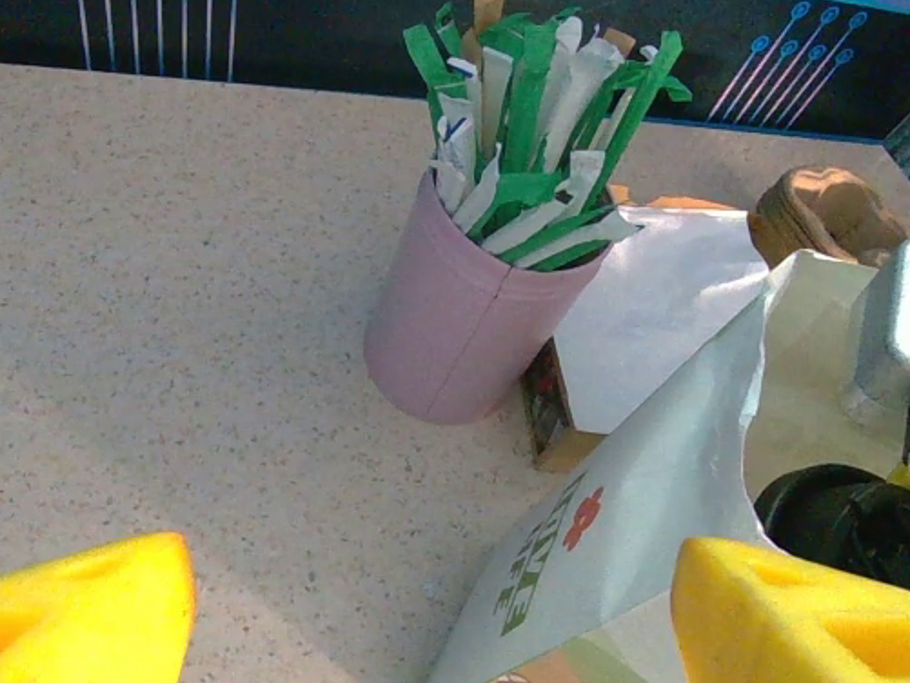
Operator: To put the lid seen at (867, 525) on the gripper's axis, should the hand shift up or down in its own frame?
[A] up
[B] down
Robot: [B] down
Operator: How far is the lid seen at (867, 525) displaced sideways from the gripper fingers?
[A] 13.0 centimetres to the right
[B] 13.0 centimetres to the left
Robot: [A] 13.0 centimetres to the right
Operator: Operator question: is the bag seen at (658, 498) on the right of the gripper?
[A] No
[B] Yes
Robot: [B] Yes
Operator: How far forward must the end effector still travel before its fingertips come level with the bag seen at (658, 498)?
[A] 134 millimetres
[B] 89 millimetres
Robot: [B] 89 millimetres
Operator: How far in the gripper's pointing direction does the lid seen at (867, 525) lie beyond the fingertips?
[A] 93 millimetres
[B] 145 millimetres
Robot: [A] 93 millimetres
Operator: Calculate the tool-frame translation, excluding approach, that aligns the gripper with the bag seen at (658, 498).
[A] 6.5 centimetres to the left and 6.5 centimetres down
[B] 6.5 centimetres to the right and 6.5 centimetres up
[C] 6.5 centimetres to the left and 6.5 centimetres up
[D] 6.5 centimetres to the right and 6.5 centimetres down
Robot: [D] 6.5 centimetres to the right and 6.5 centimetres down
